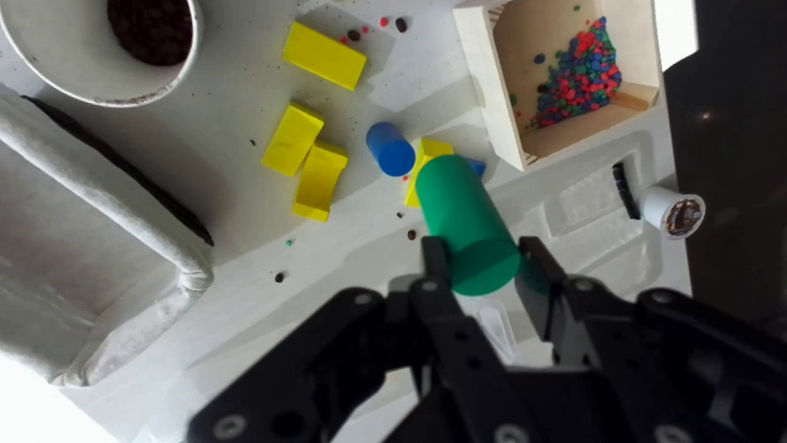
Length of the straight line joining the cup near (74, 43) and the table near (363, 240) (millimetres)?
258 mm

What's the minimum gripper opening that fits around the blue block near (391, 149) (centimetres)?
2.7 cm

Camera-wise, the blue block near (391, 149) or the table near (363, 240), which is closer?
the blue block

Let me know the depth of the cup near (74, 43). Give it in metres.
0.263 m

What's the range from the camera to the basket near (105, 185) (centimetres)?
28.6 cm

